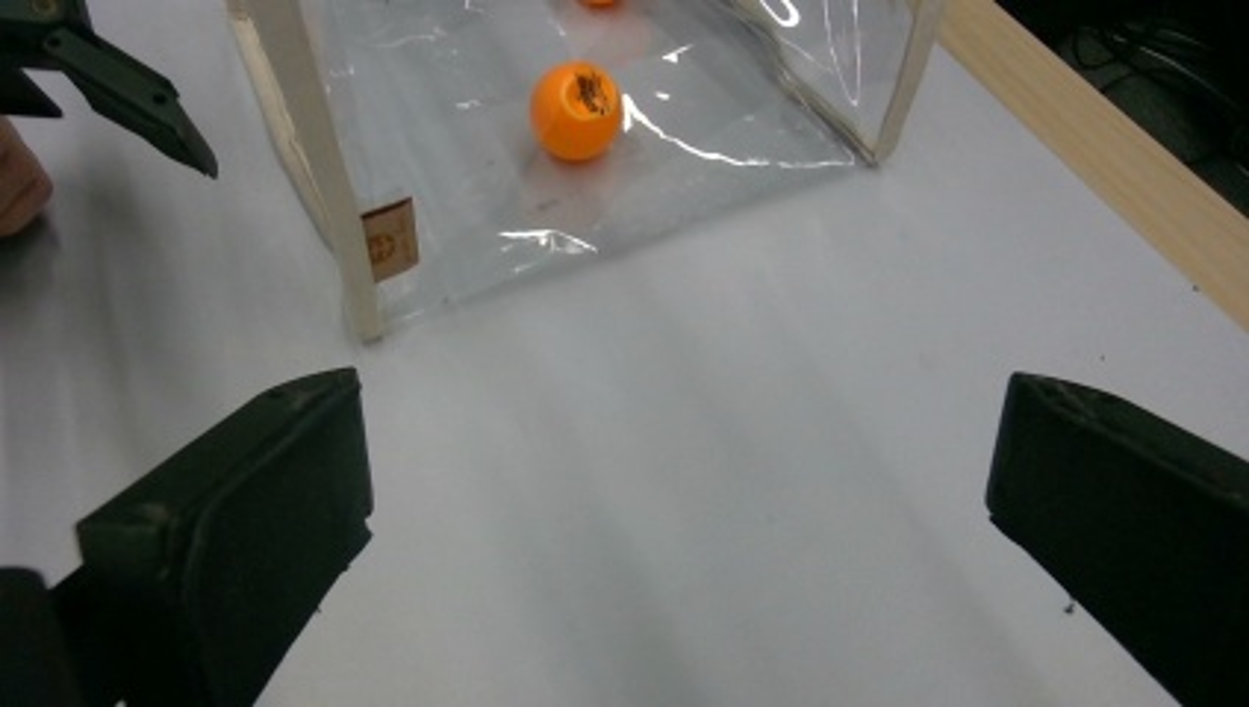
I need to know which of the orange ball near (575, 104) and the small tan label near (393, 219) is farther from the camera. the orange ball
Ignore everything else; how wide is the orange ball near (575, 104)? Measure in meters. 0.038 m
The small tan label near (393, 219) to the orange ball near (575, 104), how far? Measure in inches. 4.3 in
